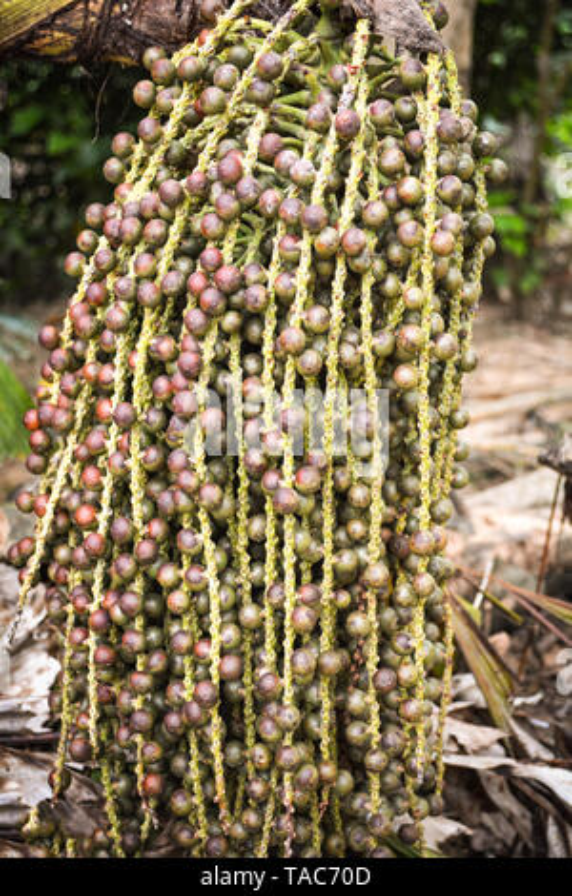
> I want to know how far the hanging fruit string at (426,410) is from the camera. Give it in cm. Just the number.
89.4
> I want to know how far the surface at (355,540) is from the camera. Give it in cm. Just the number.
91.1
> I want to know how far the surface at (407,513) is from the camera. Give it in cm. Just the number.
94.8
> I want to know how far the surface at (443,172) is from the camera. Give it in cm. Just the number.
90.7
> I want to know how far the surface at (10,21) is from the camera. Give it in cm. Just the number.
107.9
